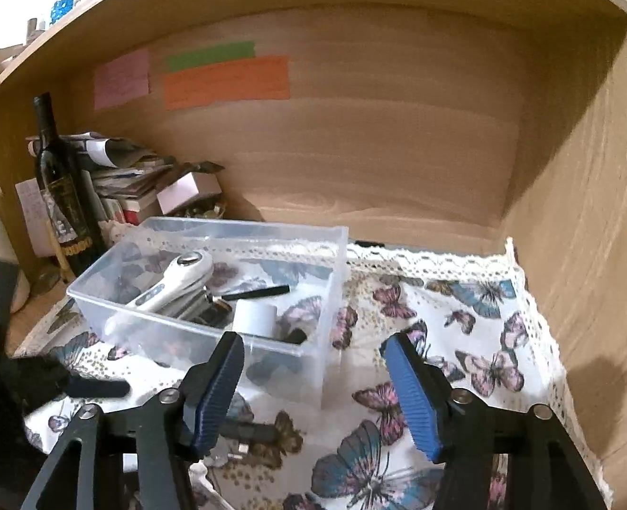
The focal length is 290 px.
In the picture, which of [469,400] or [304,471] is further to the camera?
[304,471]

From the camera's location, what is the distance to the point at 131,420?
0.208ft

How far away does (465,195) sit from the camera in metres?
0.373

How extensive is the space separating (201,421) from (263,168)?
1.287ft

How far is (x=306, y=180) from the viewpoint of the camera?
1.361 ft

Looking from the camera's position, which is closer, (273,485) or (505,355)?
(273,485)

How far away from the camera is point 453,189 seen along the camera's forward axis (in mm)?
373

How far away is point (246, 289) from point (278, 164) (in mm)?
190

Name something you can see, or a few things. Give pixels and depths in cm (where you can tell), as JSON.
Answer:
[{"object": "white handled gadget", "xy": [174, 280], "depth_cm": 30.3}, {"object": "white roll", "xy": [255, 318], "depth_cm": 24.4}, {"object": "butterfly cloth", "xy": [478, 333], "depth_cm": 26.5}, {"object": "small black bar", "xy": [253, 432], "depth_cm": 19.0}, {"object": "clear plastic bin", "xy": [321, 295]}, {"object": "thin black stick", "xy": [257, 292], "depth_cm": 31.9}]

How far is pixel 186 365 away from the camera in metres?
0.224

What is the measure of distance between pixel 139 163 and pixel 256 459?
0.432m

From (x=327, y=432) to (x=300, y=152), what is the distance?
345 millimetres

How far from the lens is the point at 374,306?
1.005 feet

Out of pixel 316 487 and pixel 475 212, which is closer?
pixel 316 487

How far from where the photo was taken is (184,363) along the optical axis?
22.3 cm

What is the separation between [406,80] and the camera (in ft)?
1.022

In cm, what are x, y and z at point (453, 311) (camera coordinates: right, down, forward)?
(15.4, 6.1, 29.4)

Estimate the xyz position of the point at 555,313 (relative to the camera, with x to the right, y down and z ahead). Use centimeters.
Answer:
(23.9, 5.4, 21.1)
